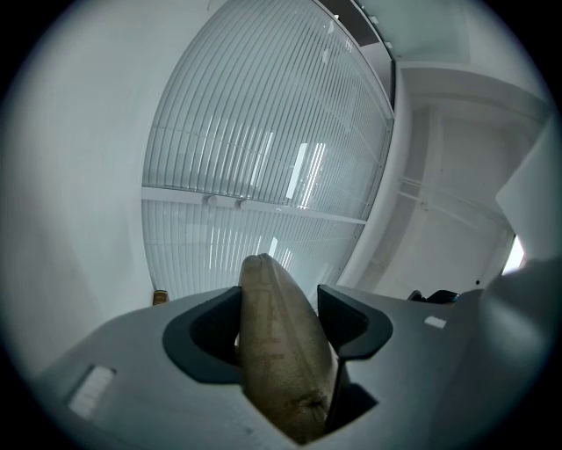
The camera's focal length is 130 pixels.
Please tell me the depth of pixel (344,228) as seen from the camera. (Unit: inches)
Estimated at 39.5 in.

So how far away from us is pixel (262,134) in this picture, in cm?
Estimated at 38.9 cm.

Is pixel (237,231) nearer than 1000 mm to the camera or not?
yes

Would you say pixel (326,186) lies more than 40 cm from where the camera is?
yes

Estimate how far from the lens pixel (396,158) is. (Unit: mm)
Its depth is about 1130 mm.

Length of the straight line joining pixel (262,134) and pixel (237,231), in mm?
Roughly 354 mm.

